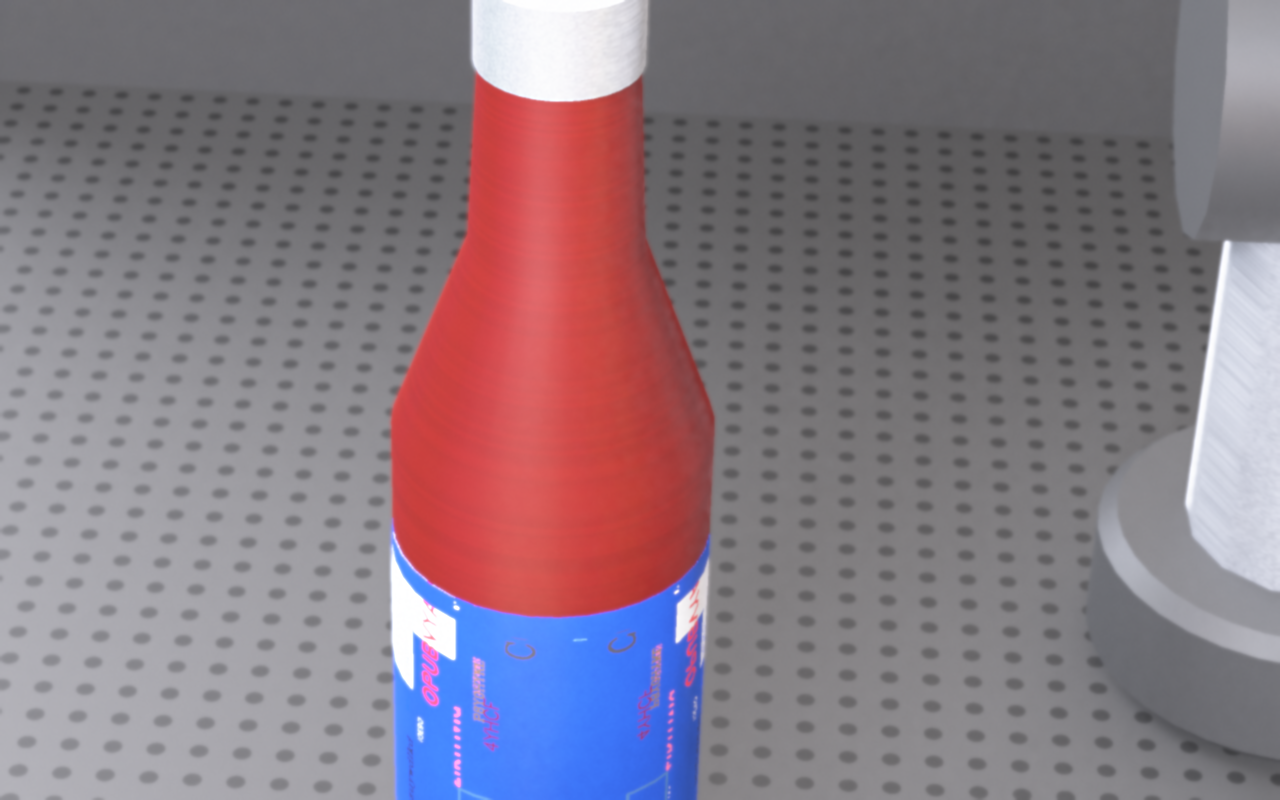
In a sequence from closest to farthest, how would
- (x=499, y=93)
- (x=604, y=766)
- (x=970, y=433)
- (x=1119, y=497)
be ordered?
(x=499, y=93)
(x=604, y=766)
(x=1119, y=497)
(x=970, y=433)

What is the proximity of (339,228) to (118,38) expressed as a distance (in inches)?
4.12

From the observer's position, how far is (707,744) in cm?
76.5

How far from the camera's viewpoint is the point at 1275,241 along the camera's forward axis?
0.711 meters

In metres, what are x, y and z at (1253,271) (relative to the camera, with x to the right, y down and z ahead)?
(0.131, -0.028, 0.728)

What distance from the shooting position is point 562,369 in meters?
0.596

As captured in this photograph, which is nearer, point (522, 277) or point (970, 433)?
point (522, 277)

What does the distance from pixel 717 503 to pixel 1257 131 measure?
206mm

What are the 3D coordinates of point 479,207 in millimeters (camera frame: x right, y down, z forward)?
(-28, -34, 593)

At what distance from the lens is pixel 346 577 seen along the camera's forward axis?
812mm

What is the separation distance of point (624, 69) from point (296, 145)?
41.4cm

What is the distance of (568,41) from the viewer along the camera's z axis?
566 millimetres

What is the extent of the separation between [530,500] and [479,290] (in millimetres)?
38

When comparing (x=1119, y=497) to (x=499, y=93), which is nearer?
(x=499, y=93)

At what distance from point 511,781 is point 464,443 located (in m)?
0.073

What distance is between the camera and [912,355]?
89.7 centimetres

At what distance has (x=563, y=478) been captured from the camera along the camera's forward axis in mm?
602

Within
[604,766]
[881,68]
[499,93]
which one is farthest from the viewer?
[881,68]

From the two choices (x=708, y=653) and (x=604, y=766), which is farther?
(x=708, y=653)

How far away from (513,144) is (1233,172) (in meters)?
0.178

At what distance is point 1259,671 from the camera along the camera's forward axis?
749 millimetres

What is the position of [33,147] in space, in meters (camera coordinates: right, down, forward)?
(-0.174, -0.072, 0.972)

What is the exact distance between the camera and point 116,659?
784mm
